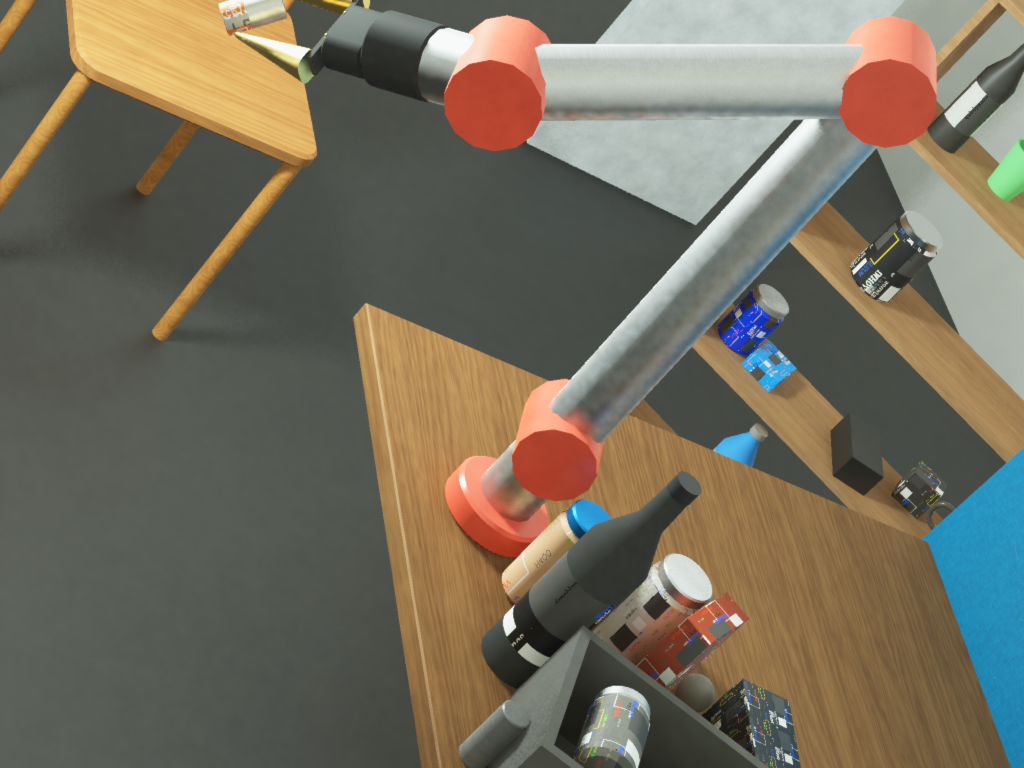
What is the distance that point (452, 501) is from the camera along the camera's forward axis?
2599mm

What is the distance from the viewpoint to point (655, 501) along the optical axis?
7.716ft

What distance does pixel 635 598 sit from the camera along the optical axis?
2526 mm

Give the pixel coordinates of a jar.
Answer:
(656, 607)

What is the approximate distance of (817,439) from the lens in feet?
13.348

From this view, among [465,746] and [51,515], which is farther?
[51,515]

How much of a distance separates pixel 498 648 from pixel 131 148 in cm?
217.1

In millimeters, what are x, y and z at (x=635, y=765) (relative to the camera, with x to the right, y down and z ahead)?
(119, 367, 2293)

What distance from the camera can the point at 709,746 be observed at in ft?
7.940

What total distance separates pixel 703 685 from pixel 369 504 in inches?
62.03

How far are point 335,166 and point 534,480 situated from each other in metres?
2.341

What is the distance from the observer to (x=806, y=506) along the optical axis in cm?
310.2

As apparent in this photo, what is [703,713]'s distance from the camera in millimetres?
2644

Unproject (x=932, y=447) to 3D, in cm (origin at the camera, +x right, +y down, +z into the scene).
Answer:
(98.9, 14.9, 561.2)

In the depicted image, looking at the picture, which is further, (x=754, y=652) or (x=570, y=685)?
(x=754, y=652)

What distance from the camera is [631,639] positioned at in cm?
253.3

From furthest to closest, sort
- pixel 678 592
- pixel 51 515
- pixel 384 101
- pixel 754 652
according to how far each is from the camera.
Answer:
pixel 384 101 > pixel 51 515 > pixel 754 652 > pixel 678 592

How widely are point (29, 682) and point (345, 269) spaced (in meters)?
1.421
